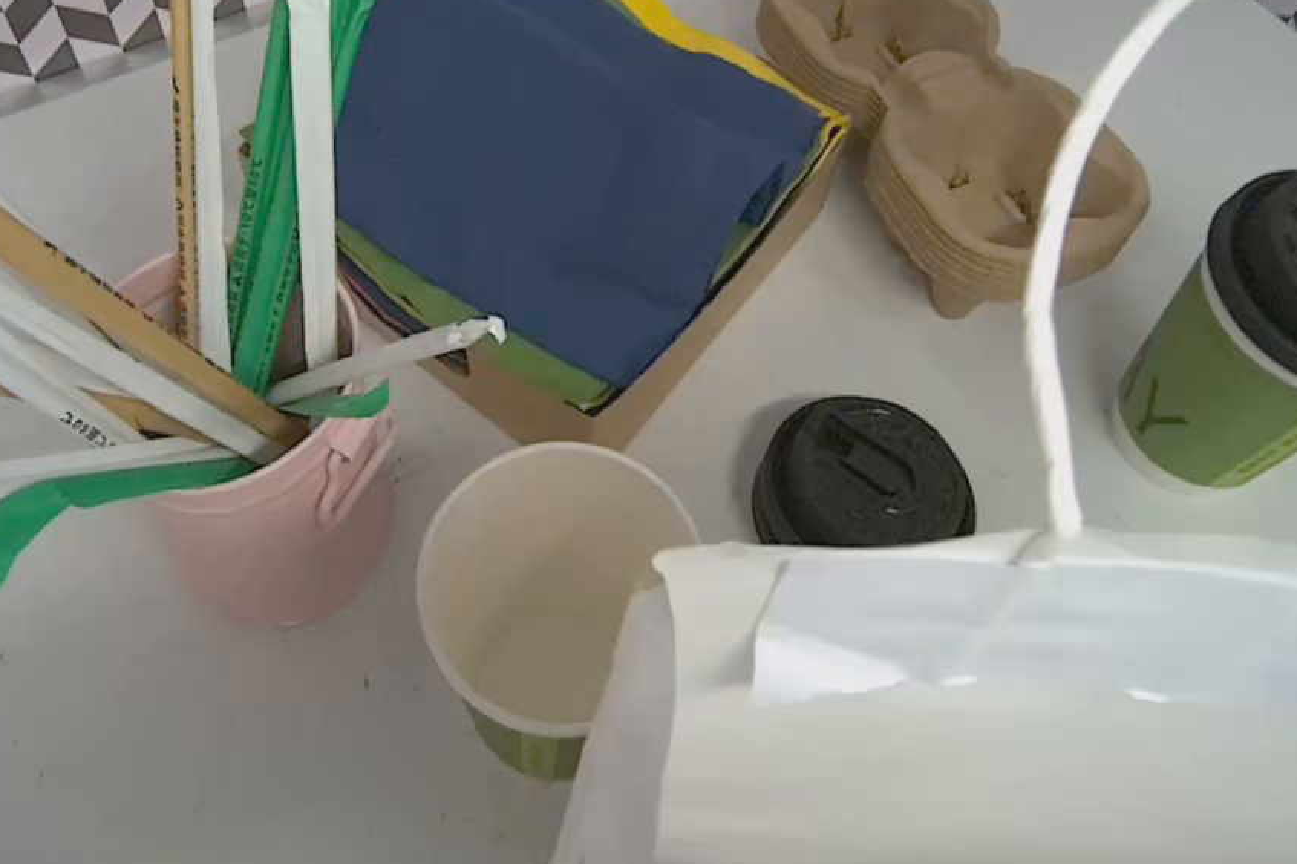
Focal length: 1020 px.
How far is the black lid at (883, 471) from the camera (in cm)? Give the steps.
True size ≈ 8.3 cm
Opposite edges: (757, 471), (963, 471)
Apparent size = 963 − 757 = 206 px
Depth = focal length × true size ÷ apparent size = 1020 × 8.3 ÷ 206 = 41.1 cm
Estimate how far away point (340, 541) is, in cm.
39.1
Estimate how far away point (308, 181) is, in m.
0.34
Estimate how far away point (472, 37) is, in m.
0.45
